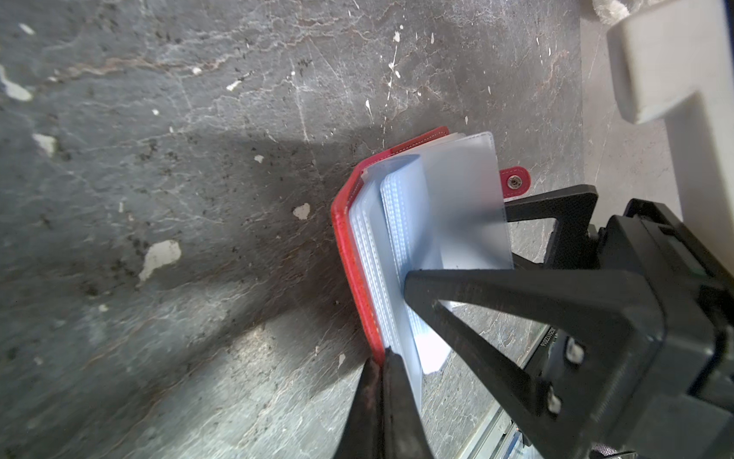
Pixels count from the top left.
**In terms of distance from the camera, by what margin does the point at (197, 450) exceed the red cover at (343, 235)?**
Approximately 0.8 in.

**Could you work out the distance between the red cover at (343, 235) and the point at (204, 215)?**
My estimate is 2.1 in.

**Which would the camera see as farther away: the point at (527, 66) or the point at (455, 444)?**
The point at (527, 66) is deeper.

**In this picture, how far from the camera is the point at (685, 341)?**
It's 2.7 in away.

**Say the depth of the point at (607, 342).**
About 3.1 in.

